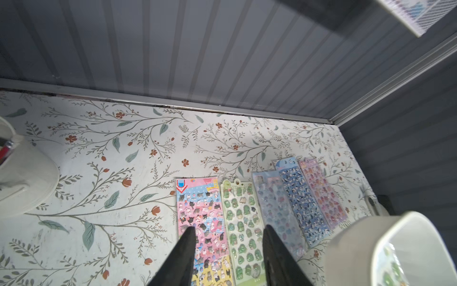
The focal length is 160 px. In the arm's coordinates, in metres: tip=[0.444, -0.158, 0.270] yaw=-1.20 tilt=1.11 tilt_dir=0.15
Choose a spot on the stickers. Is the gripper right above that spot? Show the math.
Stickers: pixel (241, 217)
Going straight down, the gripper lands at: (173, 250)
Error right in the image ≈ 0.138 m
Error up in the image ≈ 0.060 m
Image right, in the arm's axes = (cos(yaw), sin(yaw)) = (cos(-1.20), sin(-1.20)) = (0.362, -0.932)
Image up, in the arm's axes = (-sin(yaw), cos(yaw)) = (0.932, 0.362)
Move = error right × image right + error up × image up = 0.138 × (0.362, -0.932) + 0.060 × (0.932, 0.362) = (0.106, -0.107) m
New position = tip + move = (0.444, -0.158) + (0.106, -0.107) = (0.550, -0.265) m
Length of the move = √(0.106² + (-0.107)²) = 0.151 m
Lined up (within 0.02 m)? 0.151 ≥ 0.02, so no
